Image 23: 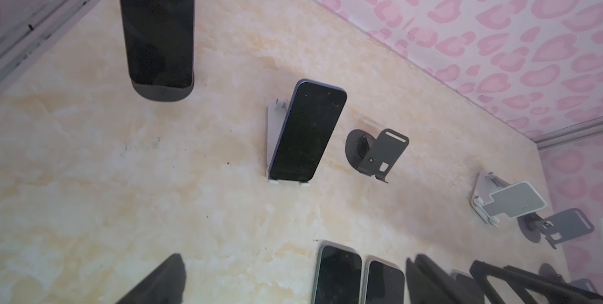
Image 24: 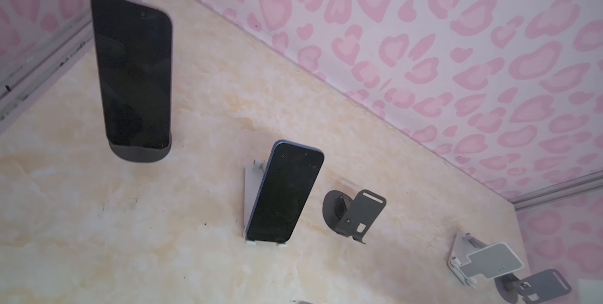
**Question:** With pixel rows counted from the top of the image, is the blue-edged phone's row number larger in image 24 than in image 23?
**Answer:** yes

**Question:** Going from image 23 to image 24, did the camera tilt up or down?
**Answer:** up

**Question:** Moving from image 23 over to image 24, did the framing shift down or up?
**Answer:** up

